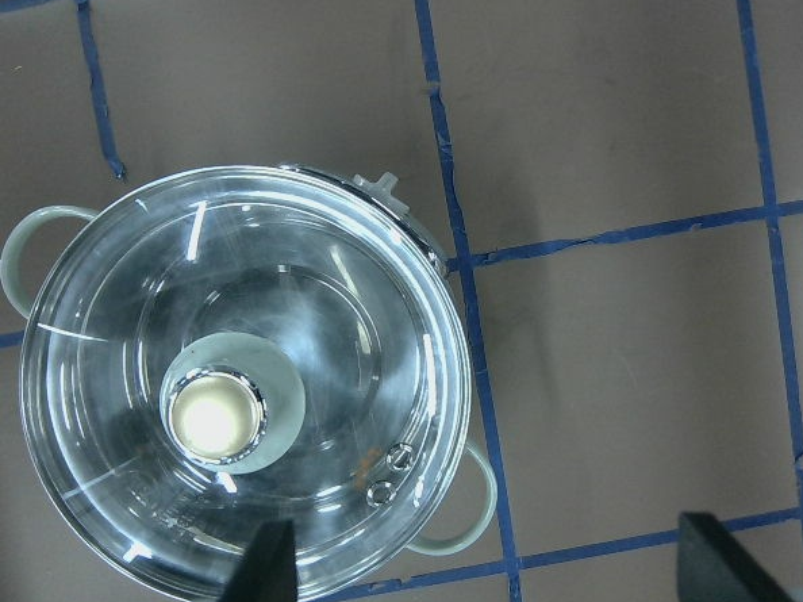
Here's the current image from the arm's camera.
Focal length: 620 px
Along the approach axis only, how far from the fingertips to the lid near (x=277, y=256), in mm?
247
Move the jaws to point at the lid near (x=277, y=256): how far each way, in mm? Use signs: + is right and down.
-114, -66
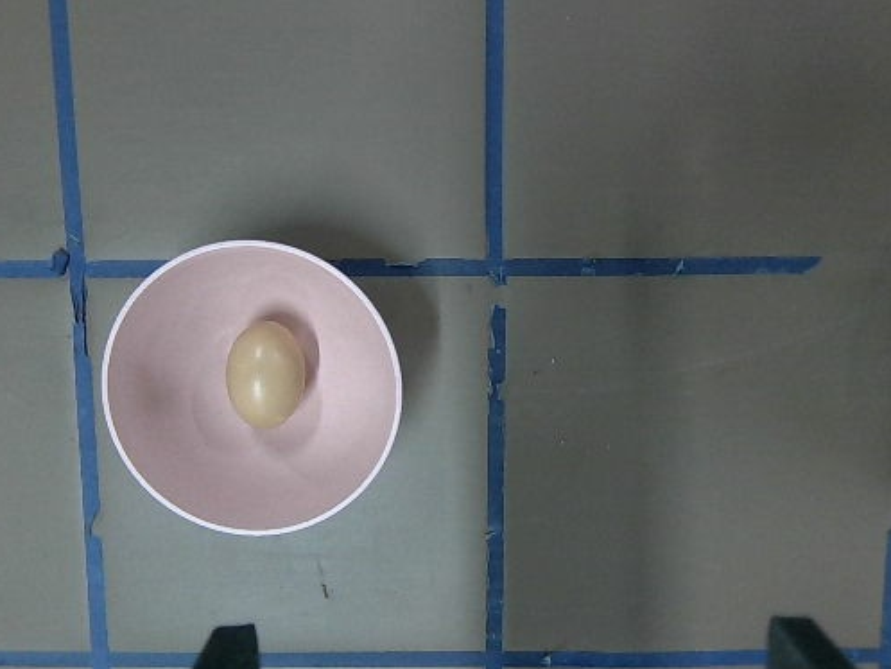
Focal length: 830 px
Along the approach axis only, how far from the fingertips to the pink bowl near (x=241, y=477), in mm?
295
